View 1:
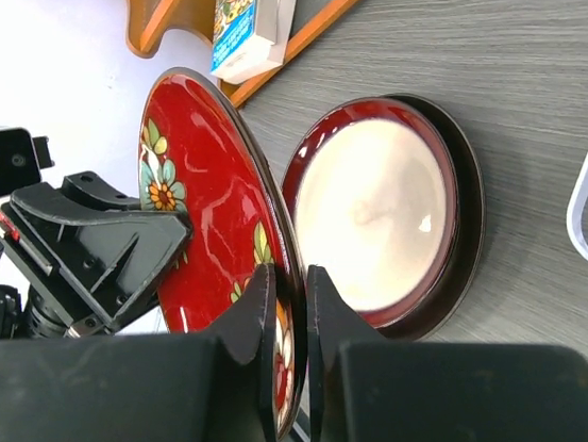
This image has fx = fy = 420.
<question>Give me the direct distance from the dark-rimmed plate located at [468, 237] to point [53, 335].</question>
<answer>Around 28.5 centimeters.</answer>
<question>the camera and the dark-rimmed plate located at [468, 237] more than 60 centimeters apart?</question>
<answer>Nope.</answer>
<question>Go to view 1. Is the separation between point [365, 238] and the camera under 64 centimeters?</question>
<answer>Yep.</answer>
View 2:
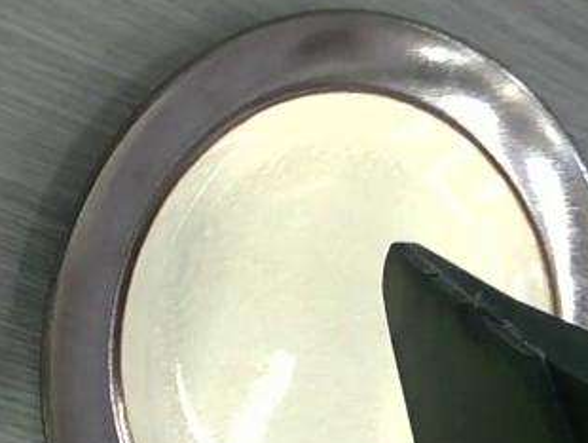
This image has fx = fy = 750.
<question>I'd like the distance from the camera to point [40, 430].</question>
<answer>Around 22.7 centimeters.</answer>
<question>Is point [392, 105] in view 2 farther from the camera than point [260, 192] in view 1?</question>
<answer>Yep.</answer>
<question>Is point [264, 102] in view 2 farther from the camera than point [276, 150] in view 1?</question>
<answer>Nope.</answer>
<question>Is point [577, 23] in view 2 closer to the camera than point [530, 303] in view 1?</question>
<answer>Nope.</answer>
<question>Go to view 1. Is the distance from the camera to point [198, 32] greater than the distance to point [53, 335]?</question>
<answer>Yep.</answer>
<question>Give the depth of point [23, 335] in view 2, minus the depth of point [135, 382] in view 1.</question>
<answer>19.2 centimeters.</answer>
